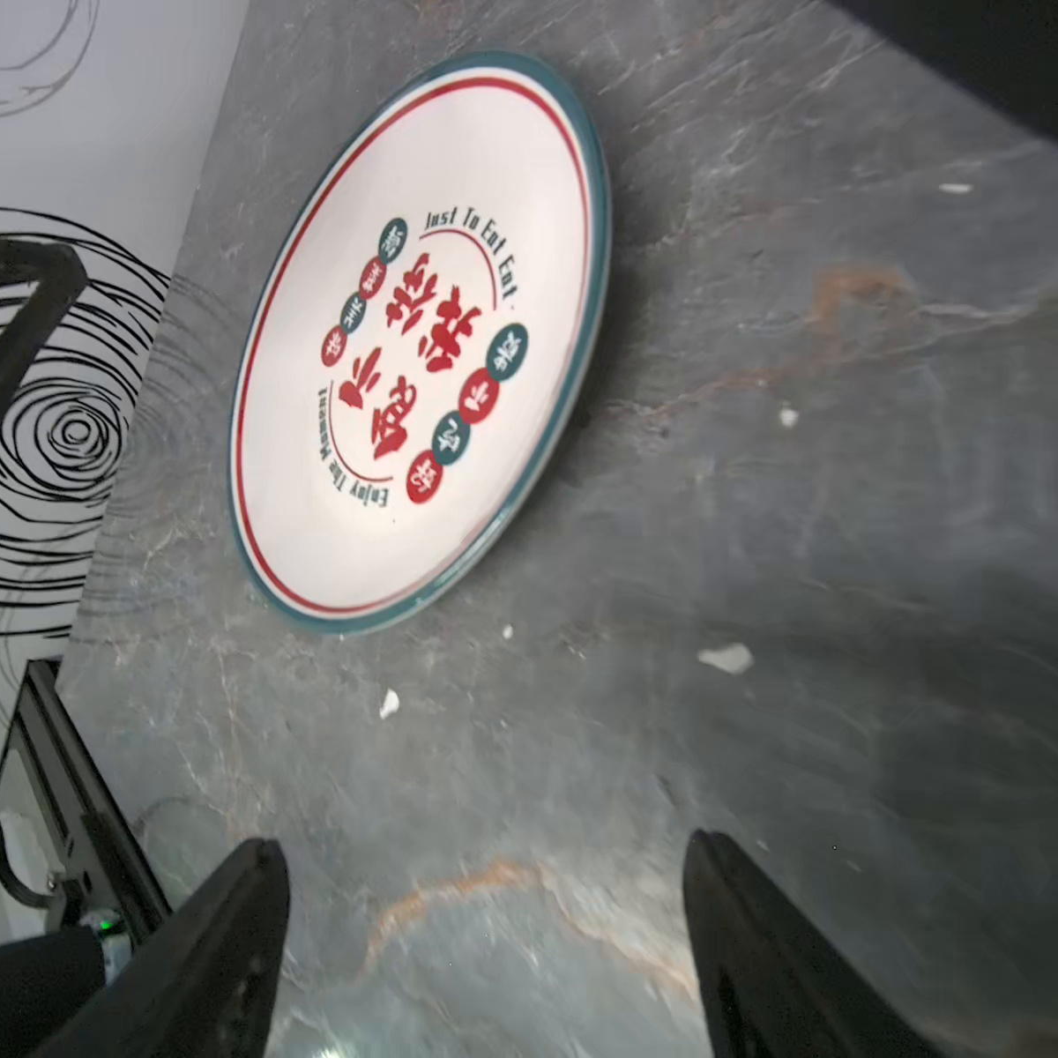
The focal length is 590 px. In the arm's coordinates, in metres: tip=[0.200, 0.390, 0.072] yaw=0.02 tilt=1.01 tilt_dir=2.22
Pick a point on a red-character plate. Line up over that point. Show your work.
Red-character plate: pixel (416, 354)
Where the gripper would land: (667, 822)
Error right in the image ≈ -0.084 m
Error up in the image ≈ 0.146 m
Image right, in the arm's axes = (cos(yaw), sin(yaw)) = (cos(0.02), sin(0.02)) = (1.000, 0.020)
Image up, in the arm's axes = (-sin(yaw), cos(yaw)) = (-0.020, 1.000)
Move = error right · image right + error up · image up = -0.084 · (1.000, 0.020) + 0.146 · (-0.020, 1.000) = (-0.087, 0.144) m
New position = tip + move = (0.200, 0.390) + (-0.087, 0.144) = (0.113, 0.534) m
Distance to move = √((-0.087)² + 0.144²) = 0.168 m
Lined up already (within 0.02 m)? 0.168 ≥ 0.02, so no
